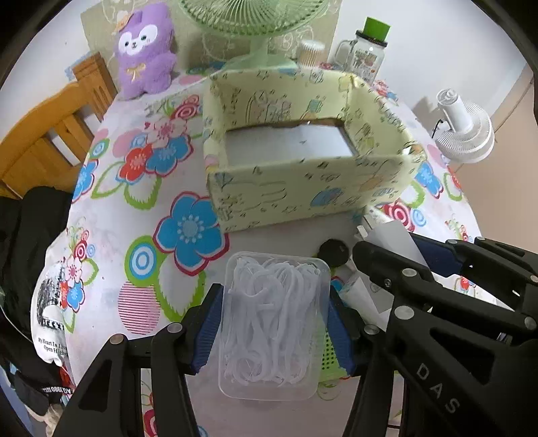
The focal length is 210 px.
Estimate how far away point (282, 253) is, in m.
0.207
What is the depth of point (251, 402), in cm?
15.2
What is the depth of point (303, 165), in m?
0.128
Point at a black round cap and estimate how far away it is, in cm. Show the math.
Pixel: (332, 252)
Opposite edges: (322, 243), (345, 263)
Size in pixels = √((345 − 322)² + (263 − 243)²) = 30 px
Real size ≈ 3.2 cm
Depth = focal length × real size / size in pixels = 210 × 3.2 / 30 = 22.4 cm
